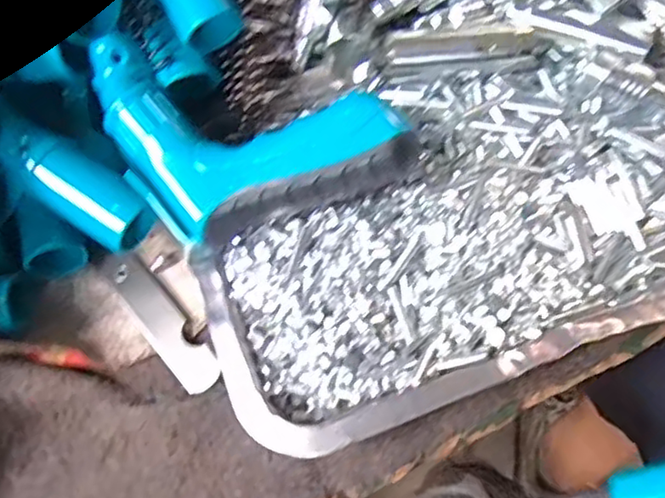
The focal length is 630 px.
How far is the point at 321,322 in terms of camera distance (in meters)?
0.286

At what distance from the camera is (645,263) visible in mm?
290

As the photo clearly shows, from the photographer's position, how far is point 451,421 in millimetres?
289

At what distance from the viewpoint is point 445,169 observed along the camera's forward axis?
0.301 meters

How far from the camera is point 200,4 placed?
0.286 metres

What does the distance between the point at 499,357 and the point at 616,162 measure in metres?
0.112

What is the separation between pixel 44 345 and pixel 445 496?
0.748ft

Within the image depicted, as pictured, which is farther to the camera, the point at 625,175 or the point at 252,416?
the point at 625,175

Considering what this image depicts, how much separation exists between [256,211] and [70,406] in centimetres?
13.1

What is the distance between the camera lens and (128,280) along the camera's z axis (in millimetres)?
326

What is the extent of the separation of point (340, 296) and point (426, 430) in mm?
72

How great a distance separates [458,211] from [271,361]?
4.28 inches

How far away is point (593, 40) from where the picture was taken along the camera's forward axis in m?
0.315

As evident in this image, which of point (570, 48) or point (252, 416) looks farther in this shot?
point (570, 48)

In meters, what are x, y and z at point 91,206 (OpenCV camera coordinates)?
(-0.113, -0.020, 0.297)

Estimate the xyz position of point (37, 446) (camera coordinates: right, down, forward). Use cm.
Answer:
(-13.8, 9.3, 29.8)

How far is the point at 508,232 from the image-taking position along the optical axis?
0.947ft

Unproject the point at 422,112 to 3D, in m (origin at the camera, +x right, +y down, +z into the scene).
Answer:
(0.045, -0.068, 0.315)

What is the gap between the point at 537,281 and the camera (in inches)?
11.19

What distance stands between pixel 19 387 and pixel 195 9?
0.194m

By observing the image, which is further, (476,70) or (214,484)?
(476,70)
